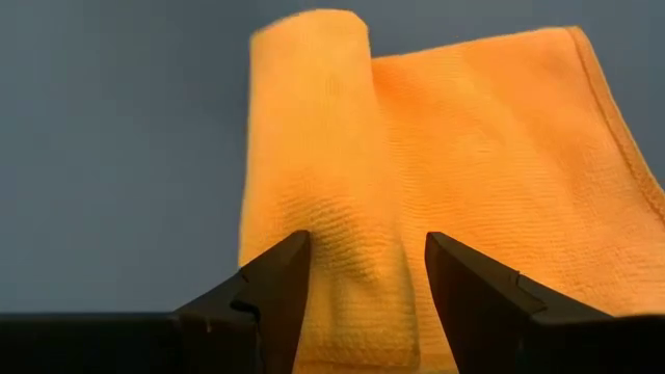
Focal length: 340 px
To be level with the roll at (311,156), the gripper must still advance 2.8 centimetres.
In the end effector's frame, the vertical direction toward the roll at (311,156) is up.
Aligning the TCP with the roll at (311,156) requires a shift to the left.
